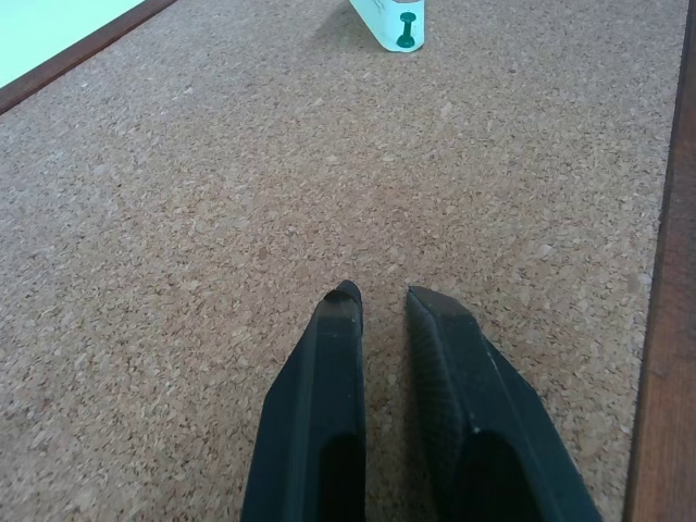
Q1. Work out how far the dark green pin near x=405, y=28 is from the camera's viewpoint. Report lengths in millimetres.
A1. 177

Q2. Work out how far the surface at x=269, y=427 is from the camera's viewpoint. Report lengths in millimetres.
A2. 66

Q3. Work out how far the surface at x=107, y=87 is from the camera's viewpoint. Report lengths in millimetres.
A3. 195

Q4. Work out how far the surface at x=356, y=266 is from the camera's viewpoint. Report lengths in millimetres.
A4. 115

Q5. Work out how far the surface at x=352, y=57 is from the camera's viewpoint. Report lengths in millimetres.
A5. 183

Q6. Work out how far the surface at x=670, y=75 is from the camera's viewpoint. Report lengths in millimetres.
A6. 150

